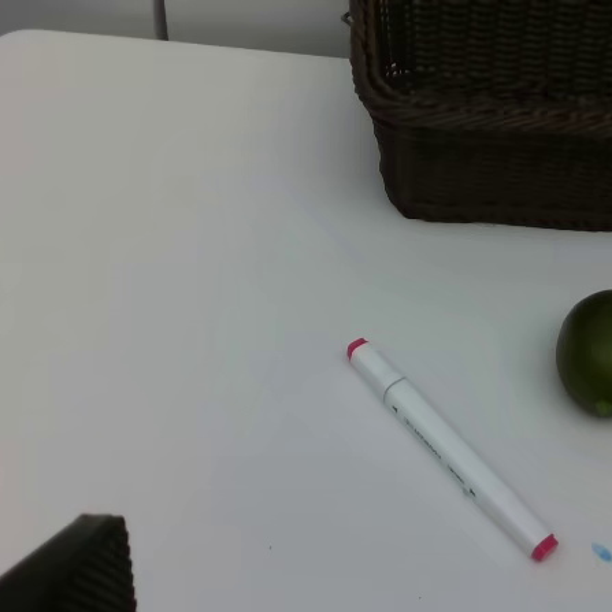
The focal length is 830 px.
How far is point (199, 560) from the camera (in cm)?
40.1
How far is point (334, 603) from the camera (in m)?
0.396
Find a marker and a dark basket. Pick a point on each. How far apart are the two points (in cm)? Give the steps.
Marker: at (448, 449), depth ≈ 44.2 cm
Dark basket: at (564, 123), depth ≈ 45.9 cm
Gap across the image ≈ 18.8 cm
Depth gap = 45.9 - 44.2 = 1.7 cm
Straight-line distance = √(gap across the image² + depth gap²) = √(18.8² + 1.7²) = 18.9 cm
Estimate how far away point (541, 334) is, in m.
0.518
